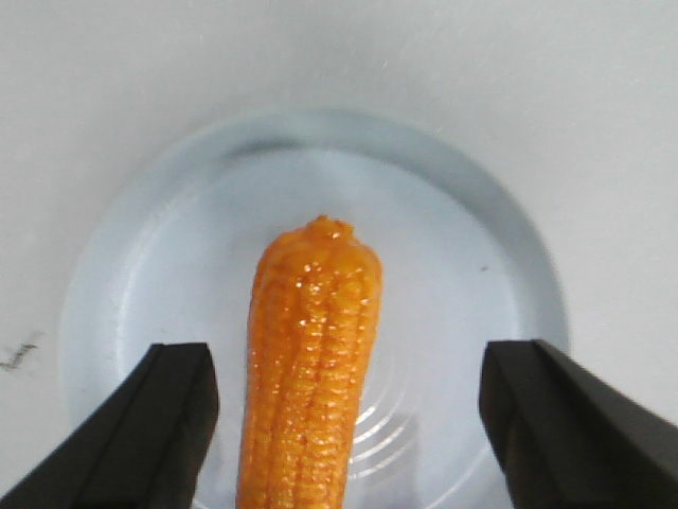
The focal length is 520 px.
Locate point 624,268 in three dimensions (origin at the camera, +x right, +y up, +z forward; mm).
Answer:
(112, -10, 204)

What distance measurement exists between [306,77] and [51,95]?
94 mm

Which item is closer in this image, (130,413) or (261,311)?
(130,413)

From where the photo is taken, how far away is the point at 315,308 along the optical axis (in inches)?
6.25

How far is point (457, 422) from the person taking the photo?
8.25 inches

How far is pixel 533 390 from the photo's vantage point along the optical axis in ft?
0.306

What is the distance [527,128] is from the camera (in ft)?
0.643

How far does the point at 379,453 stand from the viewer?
0.210 meters

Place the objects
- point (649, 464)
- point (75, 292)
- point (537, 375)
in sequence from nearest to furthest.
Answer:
point (649, 464)
point (537, 375)
point (75, 292)

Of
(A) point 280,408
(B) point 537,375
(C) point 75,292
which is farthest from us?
(C) point 75,292

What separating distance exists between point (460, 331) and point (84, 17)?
18.2cm

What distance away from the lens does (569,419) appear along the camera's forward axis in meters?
0.086

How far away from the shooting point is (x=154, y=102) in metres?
0.194

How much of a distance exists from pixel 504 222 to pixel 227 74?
0.117 meters

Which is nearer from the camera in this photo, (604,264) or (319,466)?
(319,466)

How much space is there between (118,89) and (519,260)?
163mm

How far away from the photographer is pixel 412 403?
0.684ft

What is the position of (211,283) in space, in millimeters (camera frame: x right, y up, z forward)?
(-48, -16, 201)

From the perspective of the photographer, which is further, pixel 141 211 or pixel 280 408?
pixel 141 211

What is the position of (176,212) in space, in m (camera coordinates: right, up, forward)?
(-0.059, 0.011, 0.194)

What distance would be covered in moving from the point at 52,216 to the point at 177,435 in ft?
0.484

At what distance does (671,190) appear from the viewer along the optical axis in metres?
0.201

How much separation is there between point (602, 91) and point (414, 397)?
13.6 centimetres
